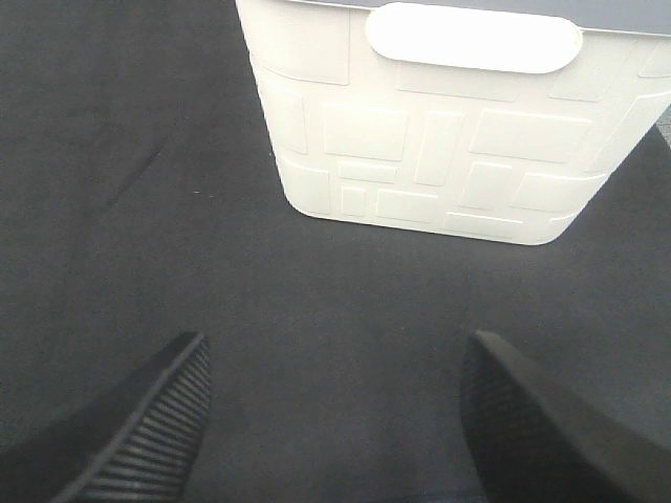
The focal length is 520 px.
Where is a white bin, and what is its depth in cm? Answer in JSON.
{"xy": [444, 119], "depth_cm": 27.8}
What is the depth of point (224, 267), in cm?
37.2
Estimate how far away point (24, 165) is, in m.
0.426
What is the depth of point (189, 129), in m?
0.446
